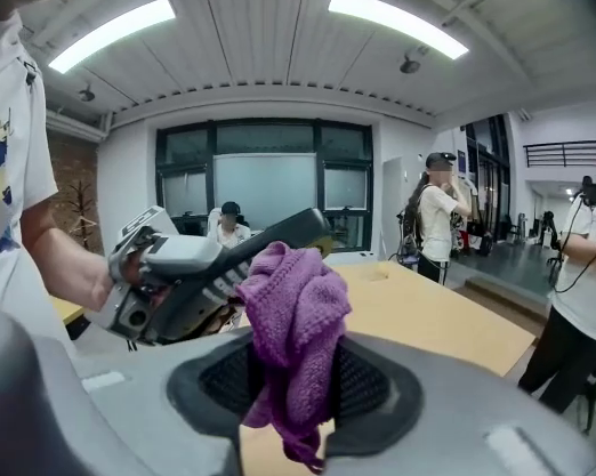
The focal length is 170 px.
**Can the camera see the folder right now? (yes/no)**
no

**Locate the tan table and estimate the distance from the camera (feet).**
439,322, 1.6 feet

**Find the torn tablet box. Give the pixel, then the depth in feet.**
This photo doesn't show any torn tablet box.

